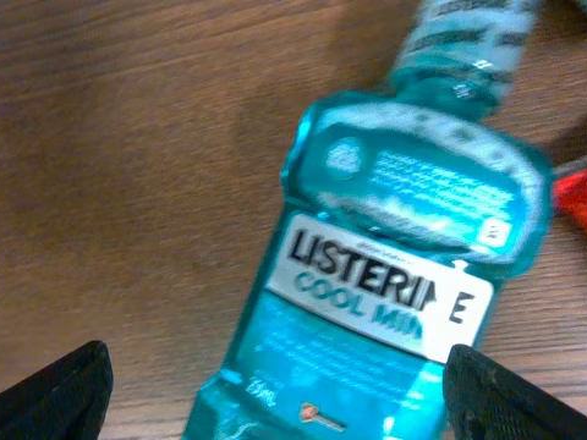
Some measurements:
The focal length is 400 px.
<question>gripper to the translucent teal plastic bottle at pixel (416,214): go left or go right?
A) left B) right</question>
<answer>B)</answer>
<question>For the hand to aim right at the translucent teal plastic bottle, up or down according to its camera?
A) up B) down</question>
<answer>A)</answer>
